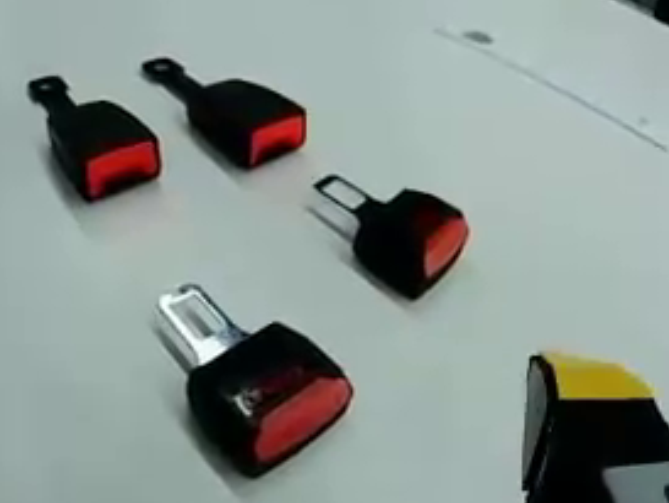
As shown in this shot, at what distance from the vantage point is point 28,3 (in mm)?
487

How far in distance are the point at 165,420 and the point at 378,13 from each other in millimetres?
569

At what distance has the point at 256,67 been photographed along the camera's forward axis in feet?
1.458

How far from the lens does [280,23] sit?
0.537 m

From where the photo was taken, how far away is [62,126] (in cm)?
27.7

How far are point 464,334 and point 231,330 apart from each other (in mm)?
118

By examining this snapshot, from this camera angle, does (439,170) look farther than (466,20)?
No

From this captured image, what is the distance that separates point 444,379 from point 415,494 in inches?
2.41

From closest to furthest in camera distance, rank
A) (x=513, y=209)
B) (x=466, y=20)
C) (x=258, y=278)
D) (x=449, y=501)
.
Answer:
1. (x=449, y=501)
2. (x=258, y=278)
3. (x=513, y=209)
4. (x=466, y=20)

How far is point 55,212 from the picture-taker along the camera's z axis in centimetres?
26.6

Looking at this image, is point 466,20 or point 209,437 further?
point 466,20

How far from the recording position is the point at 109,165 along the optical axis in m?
0.267

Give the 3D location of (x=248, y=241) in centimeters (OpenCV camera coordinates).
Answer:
(-4.7, -0.5, 28.3)

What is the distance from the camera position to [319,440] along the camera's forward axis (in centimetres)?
20.8

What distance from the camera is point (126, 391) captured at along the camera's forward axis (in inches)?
7.97

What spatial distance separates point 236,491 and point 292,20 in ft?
1.659

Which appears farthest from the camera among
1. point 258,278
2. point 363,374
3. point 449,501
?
point 258,278

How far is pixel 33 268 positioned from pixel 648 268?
1.298ft

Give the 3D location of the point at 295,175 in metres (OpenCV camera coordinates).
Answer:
(-0.025, -0.049, 0.335)

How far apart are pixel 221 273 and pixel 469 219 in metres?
0.167

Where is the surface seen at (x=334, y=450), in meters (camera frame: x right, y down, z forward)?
(0.003, 0.082, 0.206)

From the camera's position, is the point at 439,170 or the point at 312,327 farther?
the point at 439,170

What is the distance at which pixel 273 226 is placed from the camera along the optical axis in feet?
0.971
